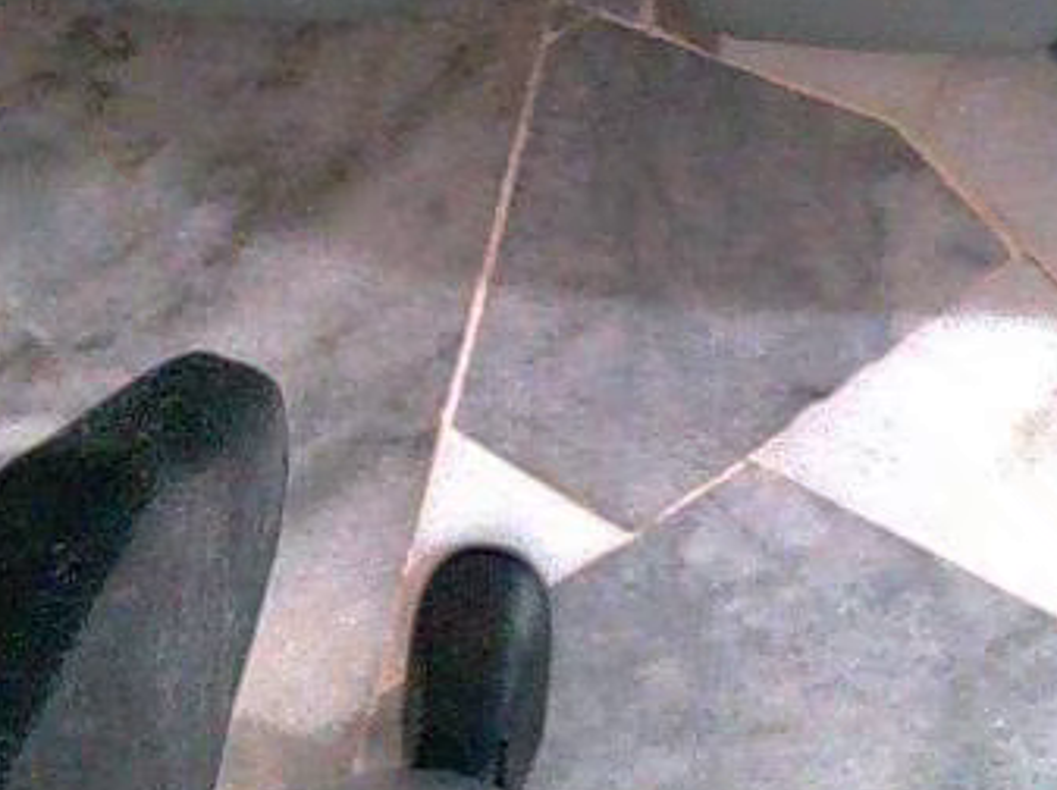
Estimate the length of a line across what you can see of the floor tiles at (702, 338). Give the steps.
Physical span ≈ 22.8 cm
Edges: (630, 521), (798, 95)
Span in pixels = √((798 - 630)² + (521 - 95)²) = 458 px
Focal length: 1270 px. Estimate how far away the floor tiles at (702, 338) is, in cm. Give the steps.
Distance = focal length · physical span / span in pixels = 1270 · 22.8 / 458 = 63.2 cm
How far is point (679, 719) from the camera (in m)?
0.62
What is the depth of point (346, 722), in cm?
62.9
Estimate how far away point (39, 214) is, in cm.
64.3
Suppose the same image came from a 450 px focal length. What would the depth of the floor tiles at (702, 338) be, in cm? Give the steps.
Distance = focal length · physical span / span in pixels = 450 · 22.8 / 458 = 22.4 cm
